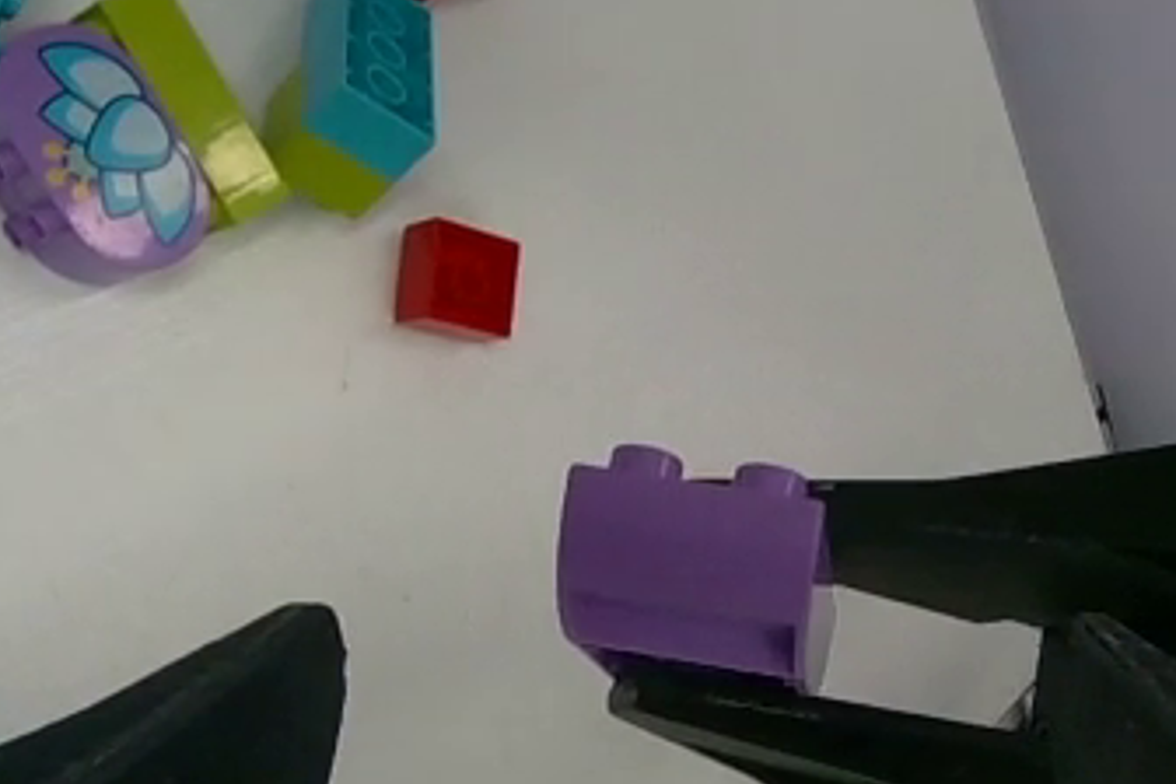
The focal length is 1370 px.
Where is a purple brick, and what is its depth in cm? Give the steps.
Location: (673, 568)
Endpoints: (561, 549), (819, 578)
Span in pixels = √((819 - 561)² + (578 - 549)²) = 260 px
Physical span ≈ 3.3 cm
Distance = focal length · physical span / span in pixels = 1370 · 3.3 / 260 = 17.4 cm
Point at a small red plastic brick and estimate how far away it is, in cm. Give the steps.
Location: (456, 271)
Endpoints: (402, 272), (517, 286)
Span in pixels = √((517 - 402)² + (286 - 272)²) = 116 px
Physical span ≈ 3.6 cm
Distance = focal length · physical span / span in pixels = 1370 · 3.6 / 116 = 42.5 cm
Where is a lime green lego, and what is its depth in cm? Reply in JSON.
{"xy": [138, 15], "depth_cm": 34.0}
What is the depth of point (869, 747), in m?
0.182
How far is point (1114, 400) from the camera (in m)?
0.768
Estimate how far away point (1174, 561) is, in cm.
18.0
